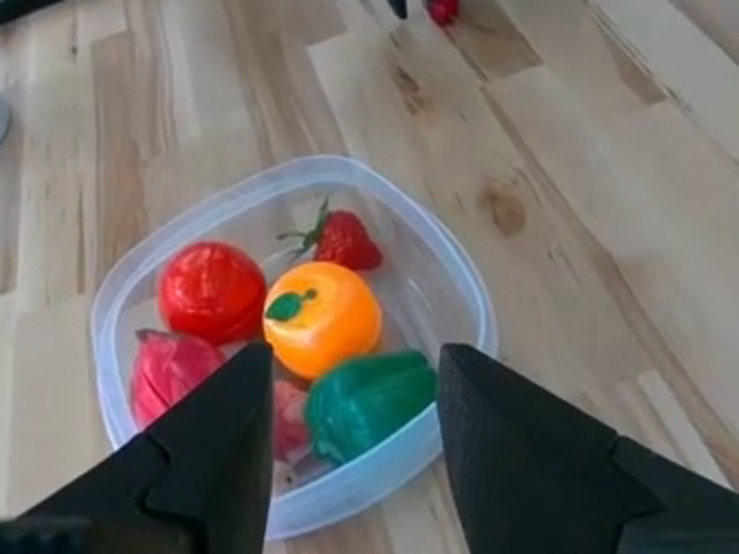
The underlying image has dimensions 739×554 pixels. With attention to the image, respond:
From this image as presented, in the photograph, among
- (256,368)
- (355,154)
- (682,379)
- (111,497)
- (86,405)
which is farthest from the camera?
(355,154)

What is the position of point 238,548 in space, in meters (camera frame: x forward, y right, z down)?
(0.077, -0.014, 0.029)

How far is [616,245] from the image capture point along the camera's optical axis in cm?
35.8

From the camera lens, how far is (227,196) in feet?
1.392

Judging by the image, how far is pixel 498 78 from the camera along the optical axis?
0.445 meters

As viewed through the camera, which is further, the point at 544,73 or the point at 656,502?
the point at 544,73

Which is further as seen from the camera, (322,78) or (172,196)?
(322,78)

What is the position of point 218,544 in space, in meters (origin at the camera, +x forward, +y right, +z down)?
(0.066, -0.014, 0.025)

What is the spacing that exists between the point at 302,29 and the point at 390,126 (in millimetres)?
135

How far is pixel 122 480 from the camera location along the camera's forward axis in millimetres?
63

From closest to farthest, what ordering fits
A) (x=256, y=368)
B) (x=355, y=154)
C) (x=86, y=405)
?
(x=256, y=368) < (x=86, y=405) < (x=355, y=154)

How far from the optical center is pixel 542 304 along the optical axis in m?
0.346

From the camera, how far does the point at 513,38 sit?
0.465 m

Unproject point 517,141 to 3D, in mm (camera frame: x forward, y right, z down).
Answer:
(410, 83, -77)

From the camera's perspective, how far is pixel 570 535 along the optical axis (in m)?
0.069

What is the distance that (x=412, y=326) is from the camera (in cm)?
35.1

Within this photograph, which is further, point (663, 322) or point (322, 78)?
point (322, 78)

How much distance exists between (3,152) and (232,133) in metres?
0.187

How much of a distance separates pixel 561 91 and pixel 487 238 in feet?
0.381

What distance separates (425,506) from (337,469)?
46 mm

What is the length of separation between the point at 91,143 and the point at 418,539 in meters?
0.357

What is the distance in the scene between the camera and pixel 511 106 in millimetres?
429

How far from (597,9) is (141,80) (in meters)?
0.324
